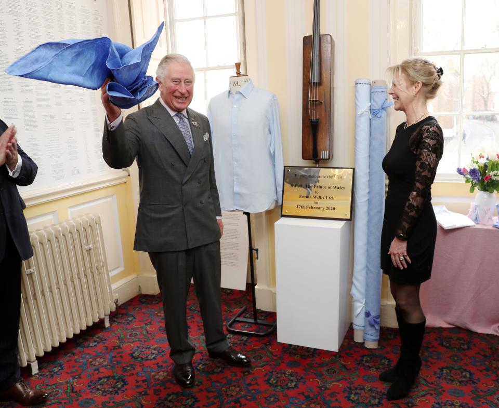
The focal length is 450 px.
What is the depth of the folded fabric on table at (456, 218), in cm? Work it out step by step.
Edge pixels: (433, 206), (475, 225)
True size ≈ 28.7 cm
Apparent size = √((475 − 433)² + (225 − 206)²) = 46 px
Depth = focal length × true size / apparent size = 450 × 28.7 / 46 = 280.8 cm
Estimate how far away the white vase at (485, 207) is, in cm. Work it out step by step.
Edge pixels: (486, 191), (482, 225)
True size ≈ 20.8 cm
Apparent size = √((486 − 482)² + (225 − 191)²) = 34 px
Depth = focal length × true size / apparent size = 450 × 20.8 / 34 = 275.3 cm
